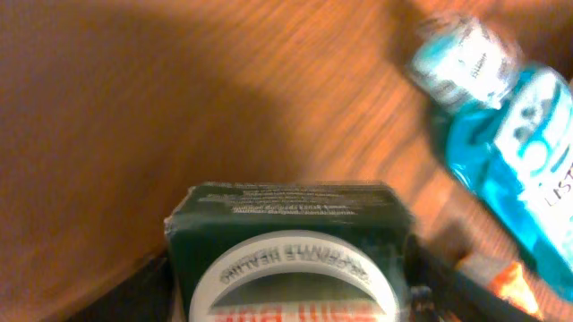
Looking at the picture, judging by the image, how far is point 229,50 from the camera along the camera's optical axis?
13.0 centimetres

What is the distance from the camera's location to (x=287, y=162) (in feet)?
0.446

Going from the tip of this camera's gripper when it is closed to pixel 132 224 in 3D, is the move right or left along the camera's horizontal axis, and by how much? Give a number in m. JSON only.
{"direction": "left", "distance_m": 0.059}

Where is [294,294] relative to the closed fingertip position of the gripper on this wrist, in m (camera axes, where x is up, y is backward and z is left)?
(0.001, 0.023, -0.003)

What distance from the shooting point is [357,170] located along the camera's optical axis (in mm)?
148

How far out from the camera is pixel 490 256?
17.6 cm

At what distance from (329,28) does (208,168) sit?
94mm

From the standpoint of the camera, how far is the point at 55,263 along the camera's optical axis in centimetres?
10.3

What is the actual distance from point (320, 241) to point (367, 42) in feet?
0.413

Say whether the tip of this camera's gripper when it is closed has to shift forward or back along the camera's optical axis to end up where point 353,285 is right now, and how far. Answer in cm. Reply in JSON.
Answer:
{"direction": "back", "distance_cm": 2.4}

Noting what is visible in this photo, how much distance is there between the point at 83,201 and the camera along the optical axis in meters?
0.107

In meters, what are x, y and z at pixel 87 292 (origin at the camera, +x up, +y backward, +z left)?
(-0.049, -0.106, 0.072)

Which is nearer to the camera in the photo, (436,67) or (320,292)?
(320,292)

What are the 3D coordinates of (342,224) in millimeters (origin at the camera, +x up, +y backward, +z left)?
(-16, -71, -14)

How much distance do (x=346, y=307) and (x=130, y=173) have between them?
0.092 m

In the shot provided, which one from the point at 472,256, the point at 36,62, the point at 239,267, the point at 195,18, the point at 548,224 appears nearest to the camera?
the point at 239,267

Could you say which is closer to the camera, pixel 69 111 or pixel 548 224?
pixel 69 111

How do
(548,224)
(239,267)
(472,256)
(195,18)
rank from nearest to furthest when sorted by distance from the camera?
(239,267) → (195,18) → (548,224) → (472,256)

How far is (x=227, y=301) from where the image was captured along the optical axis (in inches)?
2.79

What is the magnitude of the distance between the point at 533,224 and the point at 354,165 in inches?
3.87

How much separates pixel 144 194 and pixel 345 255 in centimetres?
8.4

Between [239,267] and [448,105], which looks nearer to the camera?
[239,267]

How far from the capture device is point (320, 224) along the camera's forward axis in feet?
0.231

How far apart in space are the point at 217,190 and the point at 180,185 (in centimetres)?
3.5

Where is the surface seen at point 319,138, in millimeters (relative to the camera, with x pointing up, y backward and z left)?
(11, -142, -17)

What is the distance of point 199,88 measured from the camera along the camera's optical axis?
0.125 metres

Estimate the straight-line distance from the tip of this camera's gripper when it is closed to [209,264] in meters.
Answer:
0.031
